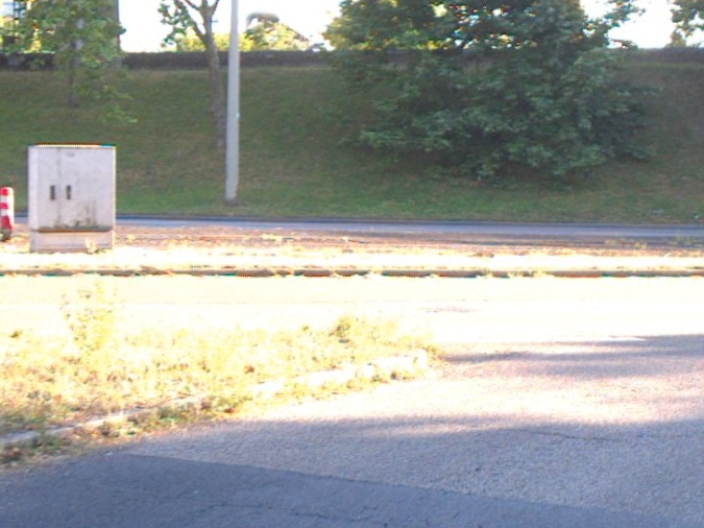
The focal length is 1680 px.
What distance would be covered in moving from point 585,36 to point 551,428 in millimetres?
46866

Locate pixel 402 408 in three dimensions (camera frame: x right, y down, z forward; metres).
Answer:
(0.34, 0.95, 11.68)

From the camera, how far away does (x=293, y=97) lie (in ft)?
195

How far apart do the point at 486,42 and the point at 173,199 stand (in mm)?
14479

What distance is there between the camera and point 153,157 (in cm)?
5346

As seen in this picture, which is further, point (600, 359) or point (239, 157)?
point (239, 157)

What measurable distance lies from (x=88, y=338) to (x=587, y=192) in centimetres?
4206

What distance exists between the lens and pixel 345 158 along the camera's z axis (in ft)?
179

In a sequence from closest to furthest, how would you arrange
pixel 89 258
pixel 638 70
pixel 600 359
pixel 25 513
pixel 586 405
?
1. pixel 25 513
2. pixel 586 405
3. pixel 600 359
4. pixel 89 258
5. pixel 638 70

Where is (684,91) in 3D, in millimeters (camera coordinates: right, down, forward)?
(11471, -5690, 58655)

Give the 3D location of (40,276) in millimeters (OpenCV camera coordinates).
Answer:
(-3874, 144, 20777)

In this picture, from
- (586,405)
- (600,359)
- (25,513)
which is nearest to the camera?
(25,513)

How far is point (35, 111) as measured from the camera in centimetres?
5780

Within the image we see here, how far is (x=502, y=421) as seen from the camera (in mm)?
11236

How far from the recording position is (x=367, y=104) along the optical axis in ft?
192

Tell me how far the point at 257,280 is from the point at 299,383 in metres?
10.3

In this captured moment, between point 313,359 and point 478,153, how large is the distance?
133 ft

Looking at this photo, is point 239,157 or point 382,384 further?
point 239,157

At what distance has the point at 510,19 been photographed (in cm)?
5287

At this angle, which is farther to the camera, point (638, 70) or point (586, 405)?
point (638, 70)

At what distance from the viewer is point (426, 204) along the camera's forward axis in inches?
1989

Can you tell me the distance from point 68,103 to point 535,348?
1744 inches

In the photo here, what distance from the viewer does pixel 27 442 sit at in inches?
356
